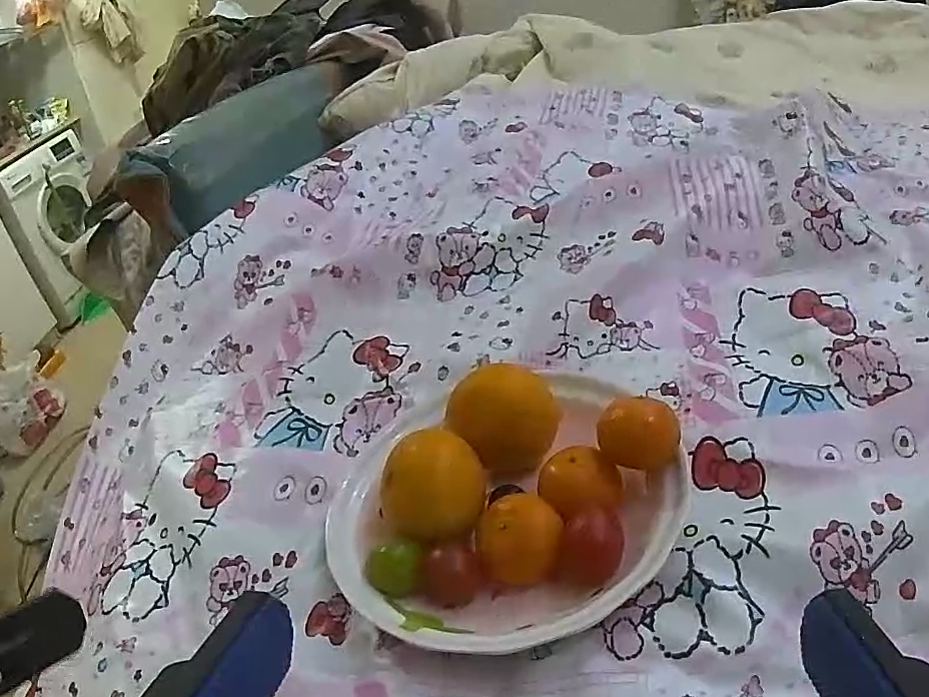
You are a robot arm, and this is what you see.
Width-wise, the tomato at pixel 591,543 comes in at 1.2 in.
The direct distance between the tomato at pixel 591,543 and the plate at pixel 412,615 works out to 3.7 in.
